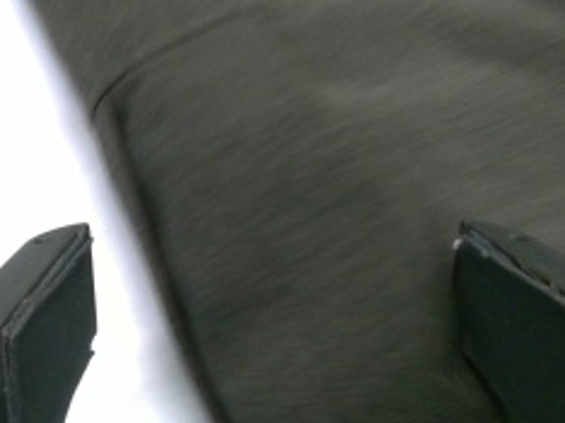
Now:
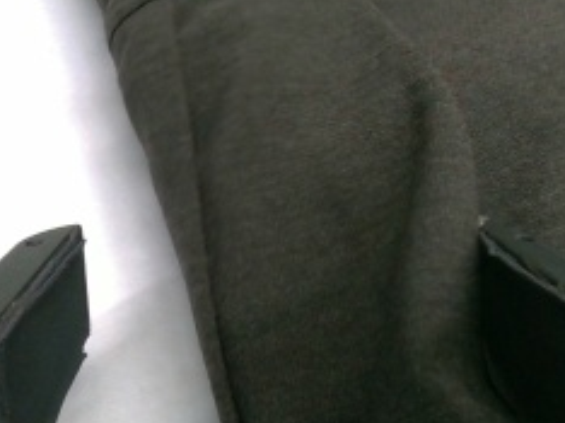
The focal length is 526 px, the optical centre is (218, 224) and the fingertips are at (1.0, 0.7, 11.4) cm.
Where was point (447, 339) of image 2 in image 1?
[428, 337]
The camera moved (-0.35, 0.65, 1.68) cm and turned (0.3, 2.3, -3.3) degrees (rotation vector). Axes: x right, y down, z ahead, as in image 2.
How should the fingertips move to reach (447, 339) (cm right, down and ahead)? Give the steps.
Same point in image 1: (428, 337)
Lens distortion: small
Without the rotation = (428, 337) rotated by (-0.3, -2.3, 3.3) degrees = (397, 349)
Shift in x = 397 - 447 = -50 px
Pixels from centre = 397 - 218 = 179 px
Depth = (focal length * move right - pixels from centre * move ahead) / shift = (526 * (-0.35) - 179 * 1.68) / (-50) = (-184.1 - 300.72) / (-50) = -484.82 / (-50) = 9.7 cm
Right of the camera = (x - centre x) * depth / focal length = (447 - 218) * 9.7 / 526 = 4.2 cm
Down from the camera = (y - centre y) * depth / focal length = (339 - 224) * 9.7 / 526 = 2.1 cm
Offset = (right, down, depth) - fingertips = (4.2, 2.1, 9.7) - (1.0, 0.7, 11.4) = (3.2, 1.4, -1.7) cm
Between the fingers? maybe
